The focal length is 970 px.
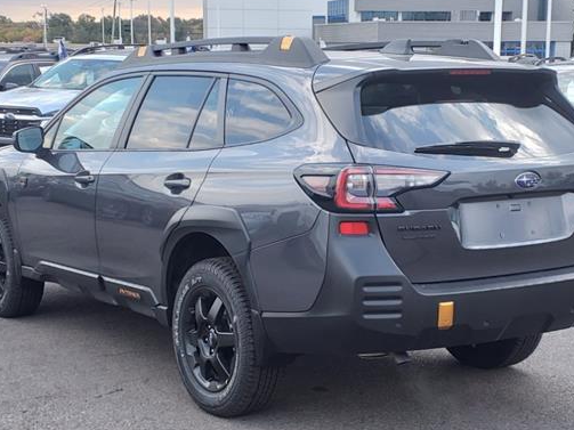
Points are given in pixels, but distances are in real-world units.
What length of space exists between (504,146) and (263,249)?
1.21m

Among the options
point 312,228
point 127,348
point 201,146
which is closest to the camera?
point 312,228

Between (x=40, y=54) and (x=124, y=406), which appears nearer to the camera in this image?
(x=124, y=406)

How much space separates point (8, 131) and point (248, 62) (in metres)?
11.4

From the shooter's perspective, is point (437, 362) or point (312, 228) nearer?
point (312, 228)

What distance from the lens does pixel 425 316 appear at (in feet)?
13.5

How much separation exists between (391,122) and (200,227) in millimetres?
1096

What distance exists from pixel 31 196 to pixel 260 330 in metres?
2.53

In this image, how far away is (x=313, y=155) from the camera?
4350 millimetres

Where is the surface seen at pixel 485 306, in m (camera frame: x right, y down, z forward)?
(0.87, 0.40, 4.23)

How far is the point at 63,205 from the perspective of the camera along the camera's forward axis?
602 centimetres

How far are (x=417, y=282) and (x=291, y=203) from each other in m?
0.65

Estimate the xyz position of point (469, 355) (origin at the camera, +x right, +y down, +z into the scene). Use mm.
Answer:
(1063, 817, 5639)

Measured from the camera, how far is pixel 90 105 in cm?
621

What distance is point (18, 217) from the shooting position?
21.5 ft

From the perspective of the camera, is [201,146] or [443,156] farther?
[201,146]

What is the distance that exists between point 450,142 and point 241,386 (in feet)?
4.96

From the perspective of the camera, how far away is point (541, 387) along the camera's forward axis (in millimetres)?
5306

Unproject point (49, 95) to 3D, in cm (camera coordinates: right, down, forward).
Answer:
(-381, -192, 1579)

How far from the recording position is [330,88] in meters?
4.50

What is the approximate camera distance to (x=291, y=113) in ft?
15.2

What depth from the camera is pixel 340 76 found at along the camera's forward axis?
14.8ft

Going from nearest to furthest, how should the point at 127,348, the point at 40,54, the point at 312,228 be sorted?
1. the point at 312,228
2. the point at 127,348
3. the point at 40,54
